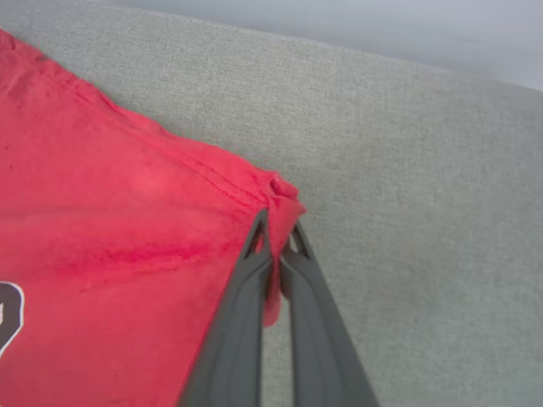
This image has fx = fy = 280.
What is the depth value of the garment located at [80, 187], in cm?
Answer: 19.9 cm
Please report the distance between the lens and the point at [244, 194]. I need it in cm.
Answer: 19.3 cm
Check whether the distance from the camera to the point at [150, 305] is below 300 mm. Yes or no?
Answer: yes
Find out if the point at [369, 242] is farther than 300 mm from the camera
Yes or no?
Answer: no
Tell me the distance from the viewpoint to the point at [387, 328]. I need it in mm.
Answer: 197 mm
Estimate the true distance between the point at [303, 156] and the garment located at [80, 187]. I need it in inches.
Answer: 6.6 in
